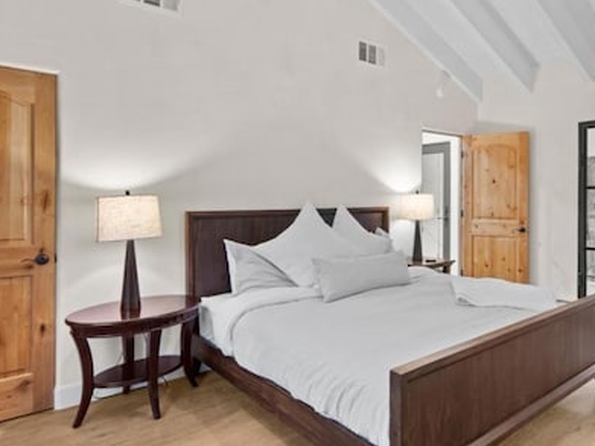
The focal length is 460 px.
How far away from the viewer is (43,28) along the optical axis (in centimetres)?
287

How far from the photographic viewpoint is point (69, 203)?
3.03m

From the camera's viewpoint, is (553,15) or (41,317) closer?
(41,317)

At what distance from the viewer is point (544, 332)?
2.46 m

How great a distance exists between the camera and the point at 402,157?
4922 mm

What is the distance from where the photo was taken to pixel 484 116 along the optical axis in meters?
5.67

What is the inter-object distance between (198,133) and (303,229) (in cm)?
111

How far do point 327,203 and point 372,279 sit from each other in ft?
4.05

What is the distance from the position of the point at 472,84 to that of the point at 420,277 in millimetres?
3100

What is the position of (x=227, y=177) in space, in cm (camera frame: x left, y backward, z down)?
(55, -369, -37)

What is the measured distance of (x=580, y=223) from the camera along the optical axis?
4.88 m

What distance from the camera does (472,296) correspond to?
2.96 metres

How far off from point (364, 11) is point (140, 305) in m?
3.50

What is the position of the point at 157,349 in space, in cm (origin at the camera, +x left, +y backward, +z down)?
(83, -284, 75)

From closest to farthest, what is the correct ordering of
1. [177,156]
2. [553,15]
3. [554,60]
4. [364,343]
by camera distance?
[364,343] → [177,156] → [553,15] → [554,60]

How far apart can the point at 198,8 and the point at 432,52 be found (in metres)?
2.84

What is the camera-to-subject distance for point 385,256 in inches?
137

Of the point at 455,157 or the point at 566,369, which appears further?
the point at 455,157

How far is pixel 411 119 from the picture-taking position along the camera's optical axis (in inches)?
197

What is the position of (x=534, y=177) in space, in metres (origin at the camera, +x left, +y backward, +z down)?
(-2.83, -5.25, -0.55)

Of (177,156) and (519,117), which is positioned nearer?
(177,156)

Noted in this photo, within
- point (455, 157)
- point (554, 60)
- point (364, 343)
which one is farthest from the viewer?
point (455, 157)

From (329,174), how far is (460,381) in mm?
2665
